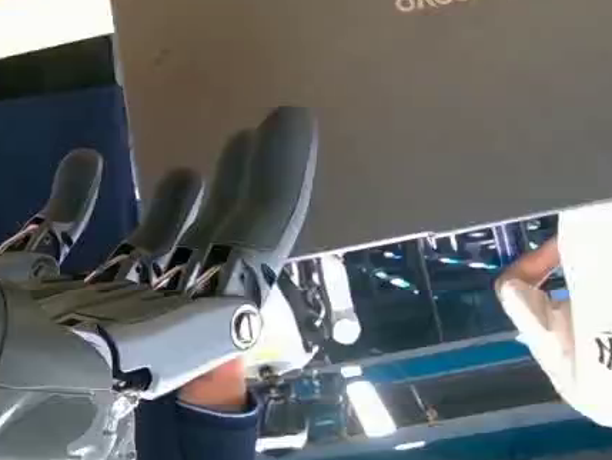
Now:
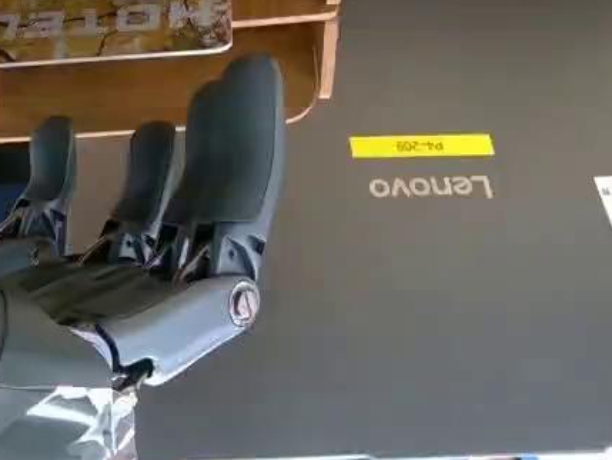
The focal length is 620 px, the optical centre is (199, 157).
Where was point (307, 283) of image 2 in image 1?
[351, 97]
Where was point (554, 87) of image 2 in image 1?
out of view
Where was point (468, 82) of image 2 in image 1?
out of view
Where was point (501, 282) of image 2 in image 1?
[528, 68]
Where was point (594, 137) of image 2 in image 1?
out of view
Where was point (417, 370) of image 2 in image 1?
[461, 154]
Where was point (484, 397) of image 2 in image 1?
[524, 167]
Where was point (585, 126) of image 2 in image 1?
out of view
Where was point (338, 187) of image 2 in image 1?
[365, 8]
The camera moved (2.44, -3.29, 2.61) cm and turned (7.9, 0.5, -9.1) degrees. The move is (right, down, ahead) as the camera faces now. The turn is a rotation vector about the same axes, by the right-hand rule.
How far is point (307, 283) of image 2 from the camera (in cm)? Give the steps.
Same point in image 1: (351, 97)
Lens distortion: small
Corrected for the turn = (351, 97) rotated by (-7.9, -0.5, 9.1) degrees = (346, 207)
Disparity in y = 207 - 283 = -76 px
Pixels from centre = 207 - 157 = 50 px
Depth = (focal length * move down - pixels from centre * move ahead) / disparity = (620 * (-3.29) - 50 * 2.61) / (-76) = (-2039.8 - 130.5) / (-76) = -2170.3 / (-76) = 28.6 cm
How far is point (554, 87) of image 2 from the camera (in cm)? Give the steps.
Same point in image 1: out of view, so can't triangulate
Depth: about 33.2 cm
